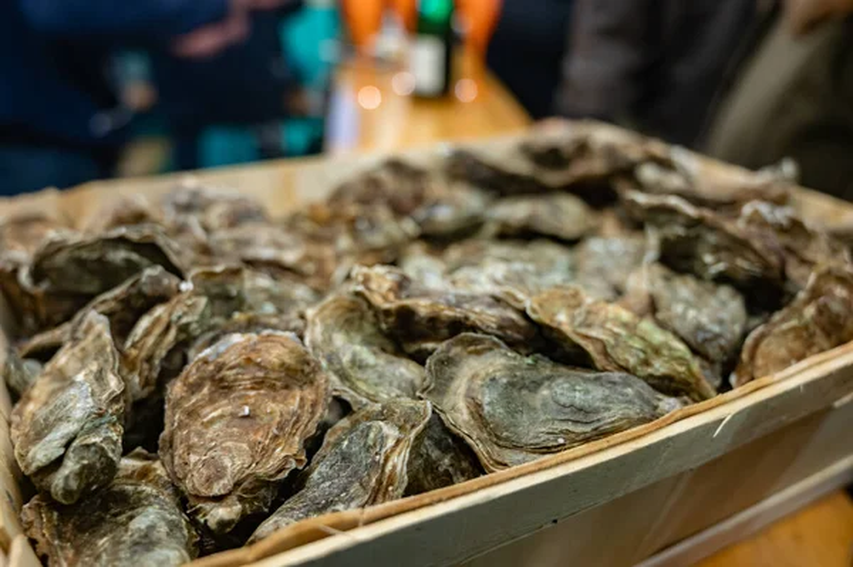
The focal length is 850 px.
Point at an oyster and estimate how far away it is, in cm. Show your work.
Position in the image: (529, 400)
Opposite edges: (427, 391), (674, 408)
Apparent span = √((674 - 427)² + (408 - 391)²) = 248 px
Physical span ≈ 9.5 cm
Depth = focal length × physical span / apparent span = 850 × 9.5 / 248 = 32.6 cm
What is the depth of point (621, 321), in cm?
35.7
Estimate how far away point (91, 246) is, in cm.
36.9
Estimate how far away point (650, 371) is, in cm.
34.5
